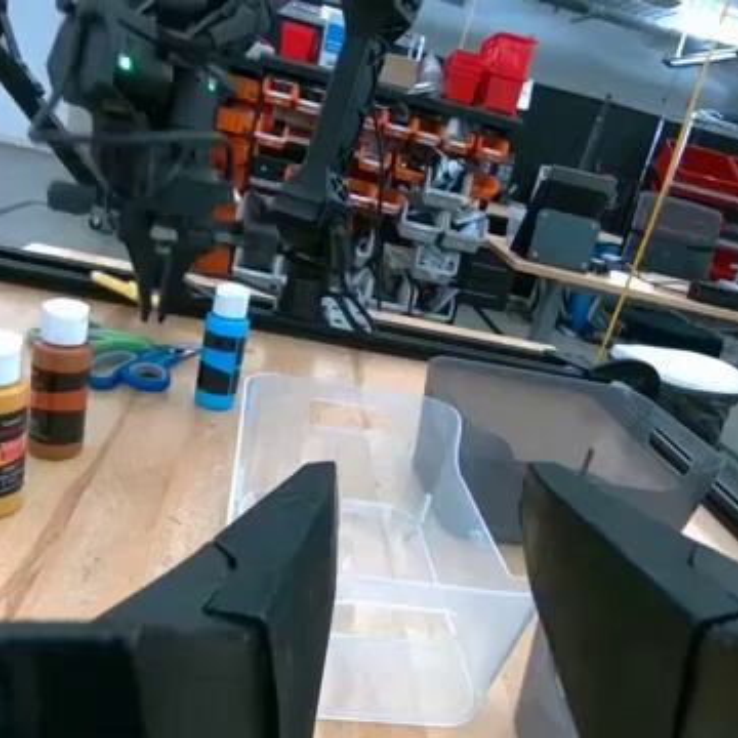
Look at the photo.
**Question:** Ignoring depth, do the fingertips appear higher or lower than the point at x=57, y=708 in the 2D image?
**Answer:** higher

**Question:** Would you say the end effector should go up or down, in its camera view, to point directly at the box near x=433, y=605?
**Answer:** down

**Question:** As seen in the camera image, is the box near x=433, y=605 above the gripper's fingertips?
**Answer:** no

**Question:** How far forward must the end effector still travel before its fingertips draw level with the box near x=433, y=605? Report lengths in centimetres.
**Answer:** 11.4

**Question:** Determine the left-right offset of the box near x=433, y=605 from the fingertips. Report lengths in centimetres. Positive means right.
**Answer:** +1.7

